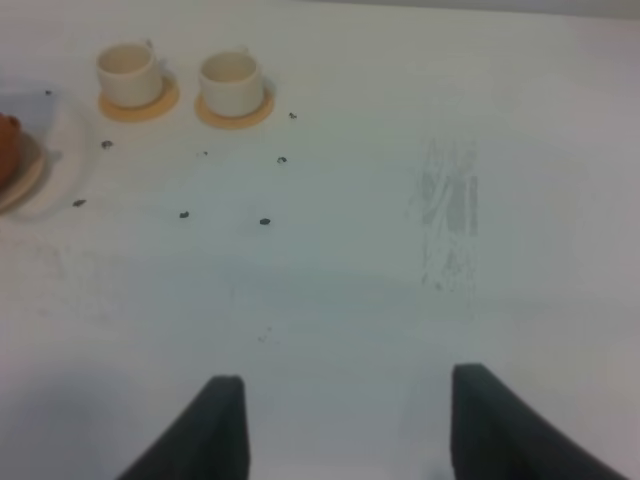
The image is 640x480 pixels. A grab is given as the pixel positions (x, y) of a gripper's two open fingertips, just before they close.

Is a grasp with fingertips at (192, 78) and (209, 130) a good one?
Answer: No

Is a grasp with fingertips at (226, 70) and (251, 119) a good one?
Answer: Yes

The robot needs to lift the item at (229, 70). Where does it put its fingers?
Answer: [[191, 100], [274, 89]]

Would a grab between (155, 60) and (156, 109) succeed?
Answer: Yes

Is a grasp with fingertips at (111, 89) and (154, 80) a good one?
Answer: No

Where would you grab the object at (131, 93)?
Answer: [[92, 92], [172, 77]]

